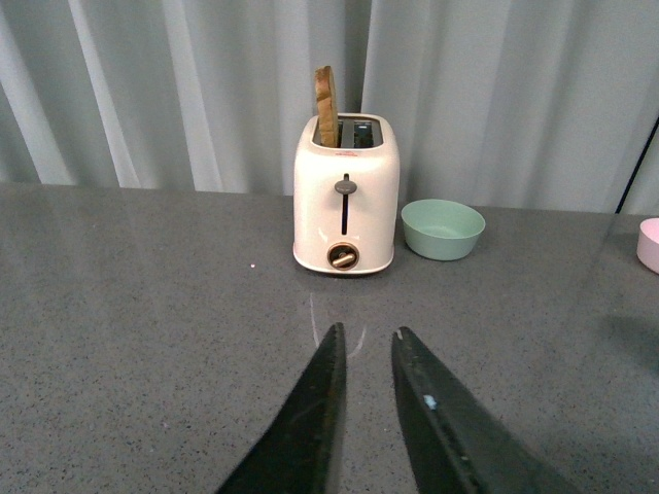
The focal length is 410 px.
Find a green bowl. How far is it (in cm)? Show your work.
Location: (443, 228)
Edge pixels: (404, 229), (483, 229)
Size in pixels = 483 - 404 = 79 px
Actual size ≈ 11.5 cm
Distance = focal length × actual size / size in pixels = 410 × 11.5 / 79 = 59.7 cm
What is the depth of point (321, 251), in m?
0.510
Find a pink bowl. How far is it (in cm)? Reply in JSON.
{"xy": [649, 239], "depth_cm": 56.8}
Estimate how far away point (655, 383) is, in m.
0.401
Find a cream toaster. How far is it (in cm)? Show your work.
Location: (346, 184)
Edge pixels: (293, 193), (397, 193)
Size in pixels = 397 - 293 = 104 px
Actual size ≈ 12.3 cm
Distance = focal length × actual size / size in pixels = 410 × 12.3 / 104 = 48.5 cm
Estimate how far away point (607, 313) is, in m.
0.491
